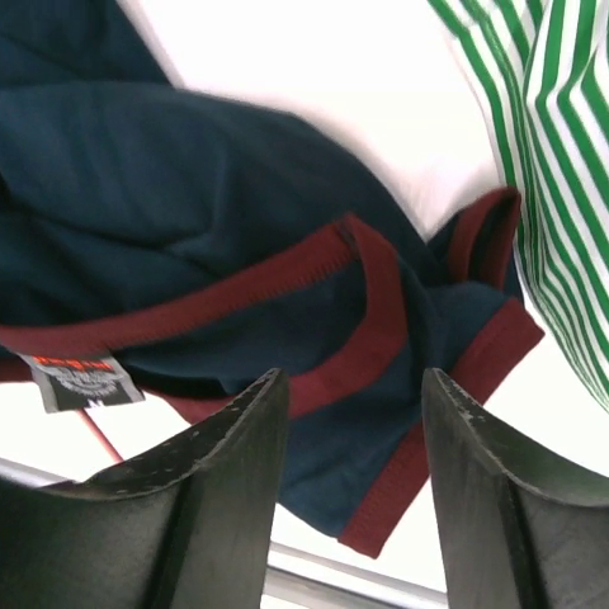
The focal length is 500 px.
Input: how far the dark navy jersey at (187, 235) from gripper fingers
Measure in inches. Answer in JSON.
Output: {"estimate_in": 3.5}
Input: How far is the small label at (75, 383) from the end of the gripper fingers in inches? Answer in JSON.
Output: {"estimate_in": 4.8}
